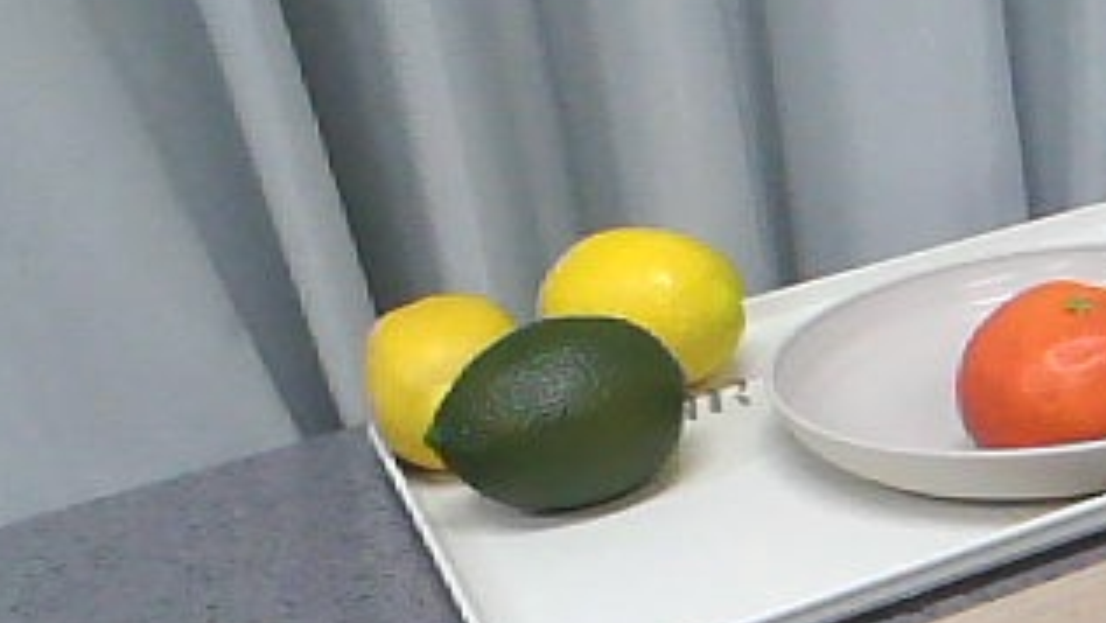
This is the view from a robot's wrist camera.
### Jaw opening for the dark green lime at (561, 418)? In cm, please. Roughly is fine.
7

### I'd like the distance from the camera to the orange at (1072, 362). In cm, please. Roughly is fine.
51

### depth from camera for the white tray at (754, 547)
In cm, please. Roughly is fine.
54

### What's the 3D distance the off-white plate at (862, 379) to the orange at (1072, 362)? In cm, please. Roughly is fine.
15

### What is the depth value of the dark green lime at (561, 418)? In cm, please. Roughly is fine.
55

